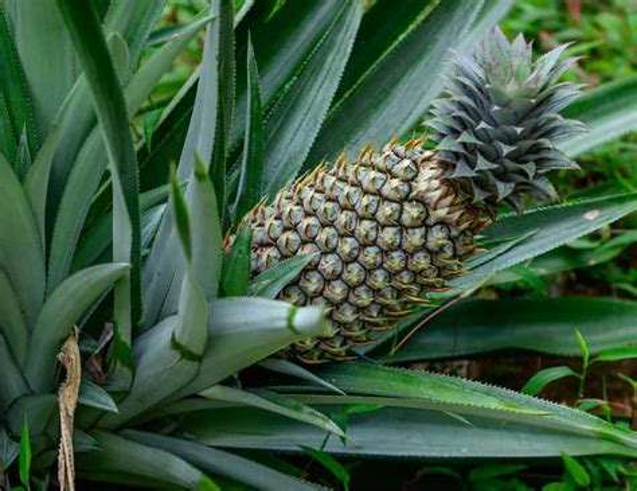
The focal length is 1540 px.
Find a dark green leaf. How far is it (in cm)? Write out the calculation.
Pixel: (250, 144)
Endpoints: (238, 222), (249, 38)
Size in pixels = sqrt((249 - 238)^2 + (222 - 38)^2) = 184 px
Actual size ≈ 13.0 cm
Distance = focal length * actual size / size in pixels = 1540 * 13.0 / 184 = 108.8 cm
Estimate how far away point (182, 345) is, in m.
0.978
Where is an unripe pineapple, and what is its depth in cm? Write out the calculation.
Pixel: (418, 195)
Endpoints: (289, 349), (569, 63)
Size in pixels = sqrt((569 - 289)^2 + (349 - 63)^2) = 400 px
Actual size ≈ 27.3 cm
Distance = focal length * actual size / size in pixels = 1540 * 27.3 / 400 = 105.1 cm
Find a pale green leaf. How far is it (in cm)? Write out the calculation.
Pixel: (222, 463)
Endpoints: (124, 431), (315, 488)
Size in pixels = sqrt((315 - 124)^2 + (488 - 431)^2) = 199 px
Actual size ≈ 13.9 cm
Distance = focal length * actual size / size in pixels = 1540 * 13.9 / 199 = 107.6 cm
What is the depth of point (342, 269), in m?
1.057
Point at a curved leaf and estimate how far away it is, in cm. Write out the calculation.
Pixel: (273, 405)
Endpoints: (200, 392), (344, 433)
Size in pixels = sqrt((344 - 200)^2 + (433 - 392)^2) = 150 px
Actual size ≈ 9.9 cm
Distance = focal length * actual size / size in pixels = 1540 * 9.9 / 150 = 101.6 cm
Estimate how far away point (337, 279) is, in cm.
106.0
